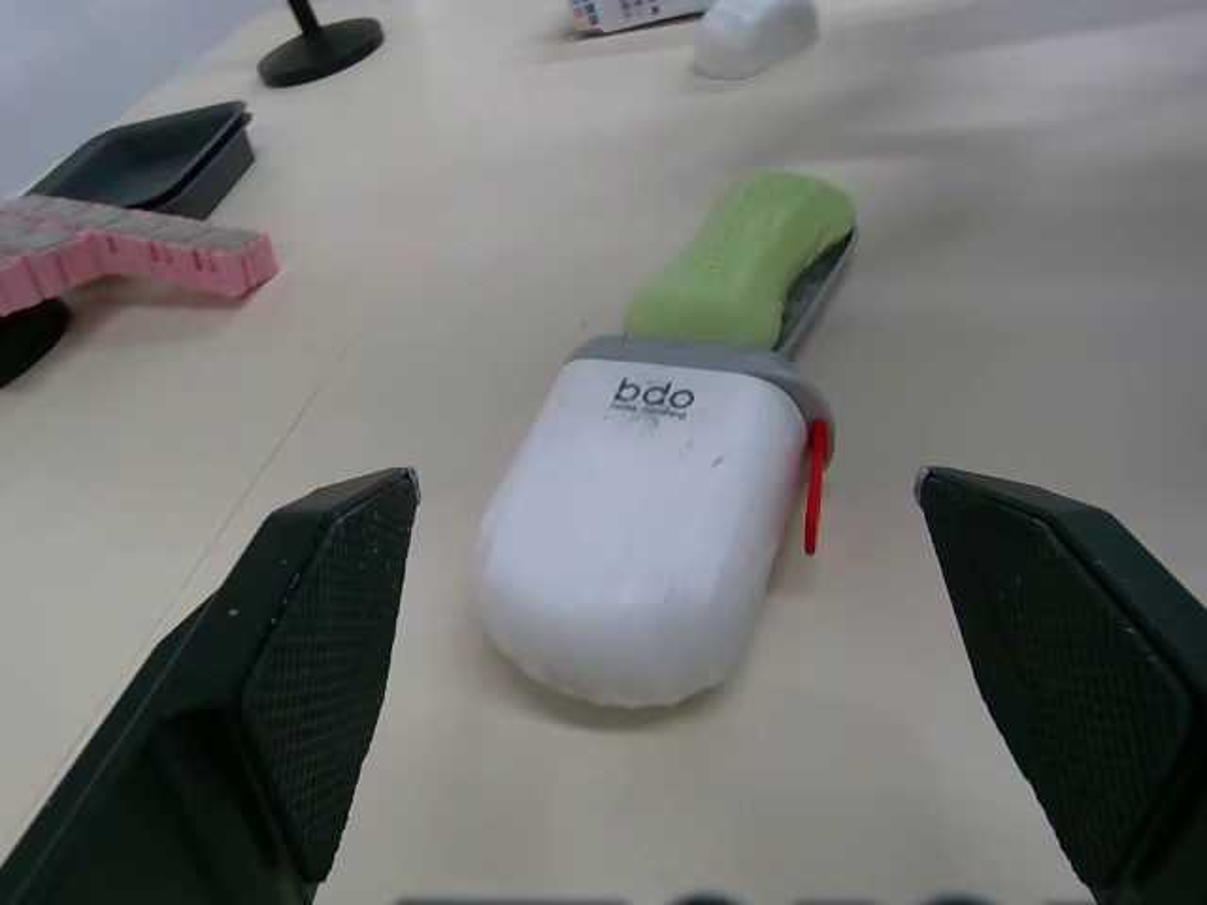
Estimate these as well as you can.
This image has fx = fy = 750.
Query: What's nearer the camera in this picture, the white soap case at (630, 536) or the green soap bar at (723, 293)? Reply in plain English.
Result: Between the white soap case at (630, 536) and the green soap bar at (723, 293), the one that comes first in depth is the white soap case.
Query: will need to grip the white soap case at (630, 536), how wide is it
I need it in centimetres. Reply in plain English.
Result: The white soap case at (630, 536) is approximately 6 centimetres in width.
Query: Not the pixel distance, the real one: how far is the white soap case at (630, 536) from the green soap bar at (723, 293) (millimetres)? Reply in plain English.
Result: A string stretched from the white soap case at (630, 536) to the green soap bar at (723, 293) would measure 89 millimetres.
